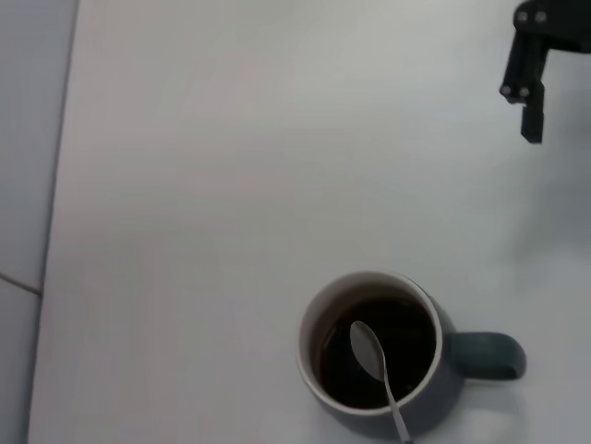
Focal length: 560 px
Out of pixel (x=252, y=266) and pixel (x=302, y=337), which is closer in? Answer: pixel (x=302, y=337)
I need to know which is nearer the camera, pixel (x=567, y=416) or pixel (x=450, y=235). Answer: pixel (x=567, y=416)
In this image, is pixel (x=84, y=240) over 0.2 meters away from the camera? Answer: Yes.
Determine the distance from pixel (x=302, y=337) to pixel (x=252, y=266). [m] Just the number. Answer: 0.131
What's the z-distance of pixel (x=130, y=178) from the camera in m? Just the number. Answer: 0.527
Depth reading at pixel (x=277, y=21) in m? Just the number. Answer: 0.548
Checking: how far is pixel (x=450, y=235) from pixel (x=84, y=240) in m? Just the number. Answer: 0.321
